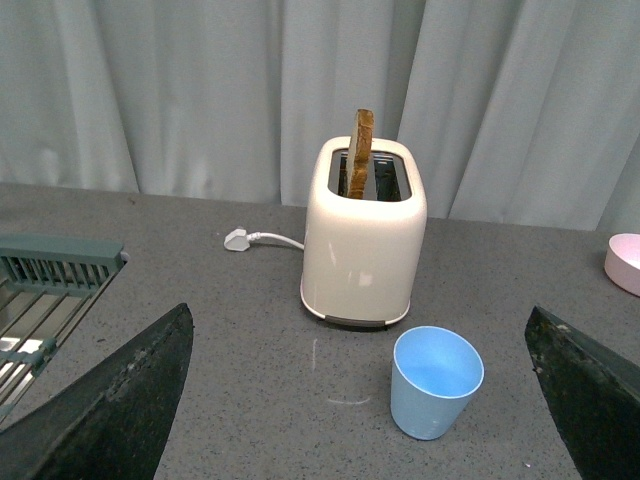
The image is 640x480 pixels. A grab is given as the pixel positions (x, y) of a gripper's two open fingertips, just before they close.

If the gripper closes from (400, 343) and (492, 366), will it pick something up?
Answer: No

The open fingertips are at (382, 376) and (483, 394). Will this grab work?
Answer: Yes

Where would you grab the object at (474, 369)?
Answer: [[384, 359], [482, 398]]

